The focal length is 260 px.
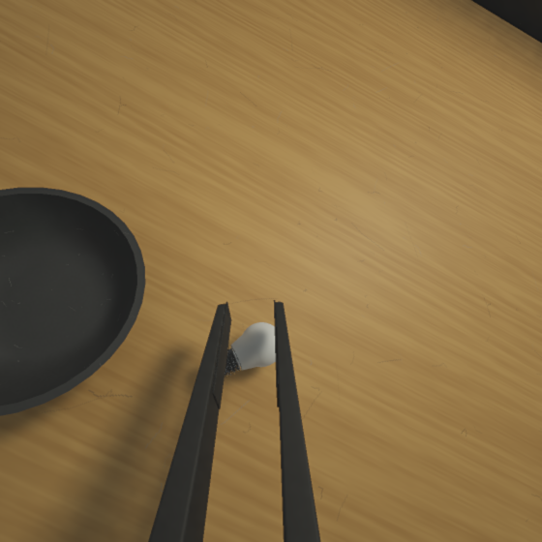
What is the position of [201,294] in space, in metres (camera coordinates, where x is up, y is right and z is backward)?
(-0.012, -0.035, -0.132)

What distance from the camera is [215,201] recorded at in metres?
0.15

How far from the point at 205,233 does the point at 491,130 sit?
27.5cm

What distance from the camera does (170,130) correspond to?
16.0 cm

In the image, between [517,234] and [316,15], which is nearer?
[517,234]

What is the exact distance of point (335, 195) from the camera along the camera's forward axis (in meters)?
0.17

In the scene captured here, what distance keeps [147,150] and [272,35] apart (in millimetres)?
153

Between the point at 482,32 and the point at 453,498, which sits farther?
the point at 482,32

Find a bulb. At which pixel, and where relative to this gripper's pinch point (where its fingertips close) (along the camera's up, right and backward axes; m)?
(252, 348), offset (-0.017, 0.000, -0.004)

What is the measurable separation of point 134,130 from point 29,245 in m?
0.09

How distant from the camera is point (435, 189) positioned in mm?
195

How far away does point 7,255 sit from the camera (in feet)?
0.37

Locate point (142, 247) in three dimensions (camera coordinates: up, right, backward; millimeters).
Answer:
(12, -65, -133)

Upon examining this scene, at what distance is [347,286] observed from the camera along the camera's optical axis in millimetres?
152

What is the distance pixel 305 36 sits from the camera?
221mm

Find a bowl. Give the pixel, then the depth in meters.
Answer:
(61,292), 0.115 meters

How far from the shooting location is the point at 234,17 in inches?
8.19

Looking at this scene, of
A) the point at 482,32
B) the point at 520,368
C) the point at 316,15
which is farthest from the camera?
the point at 482,32

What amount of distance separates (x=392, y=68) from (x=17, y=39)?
27.5 cm
